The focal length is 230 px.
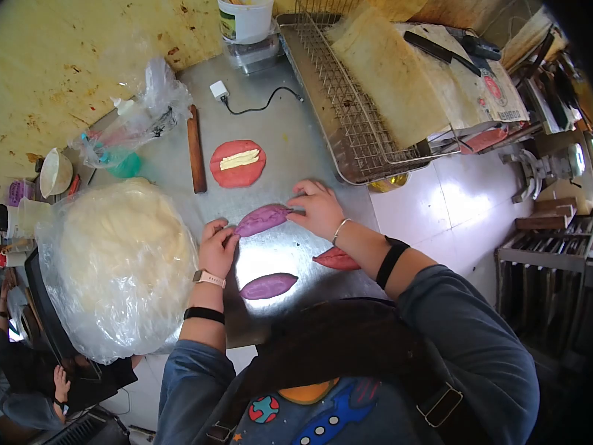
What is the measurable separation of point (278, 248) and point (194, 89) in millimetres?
503

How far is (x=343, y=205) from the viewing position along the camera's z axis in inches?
19.65

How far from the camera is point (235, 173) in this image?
48.6 cm

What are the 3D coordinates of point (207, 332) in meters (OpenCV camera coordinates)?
(-0.147, 0.189, 0.334)

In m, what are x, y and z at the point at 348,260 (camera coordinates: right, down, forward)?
(0.107, 0.078, 0.451)

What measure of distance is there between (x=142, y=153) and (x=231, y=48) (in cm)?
37.4

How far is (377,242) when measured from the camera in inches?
14.24

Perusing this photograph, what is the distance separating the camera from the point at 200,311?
0.37 metres

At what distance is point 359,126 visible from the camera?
486 mm

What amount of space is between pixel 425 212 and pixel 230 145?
1.31 m

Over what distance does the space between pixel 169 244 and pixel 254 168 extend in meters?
0.26

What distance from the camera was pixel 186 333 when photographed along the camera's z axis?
0.33m

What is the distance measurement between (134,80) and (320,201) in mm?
593

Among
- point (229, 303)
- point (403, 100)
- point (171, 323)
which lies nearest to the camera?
point (171, 323)

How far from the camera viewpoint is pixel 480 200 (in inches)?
55.62

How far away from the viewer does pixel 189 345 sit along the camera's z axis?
310 mm

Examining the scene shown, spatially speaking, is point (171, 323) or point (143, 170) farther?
point (143, 170)

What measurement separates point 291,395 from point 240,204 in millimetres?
402

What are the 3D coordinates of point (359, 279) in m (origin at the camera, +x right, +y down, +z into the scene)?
(0.145, 0.127, 0.491)

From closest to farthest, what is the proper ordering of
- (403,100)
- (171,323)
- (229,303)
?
(171,323)
(403,100)
(229,303)

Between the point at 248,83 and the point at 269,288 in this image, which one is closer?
the point at 269,288

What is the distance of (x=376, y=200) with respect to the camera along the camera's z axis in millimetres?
1320
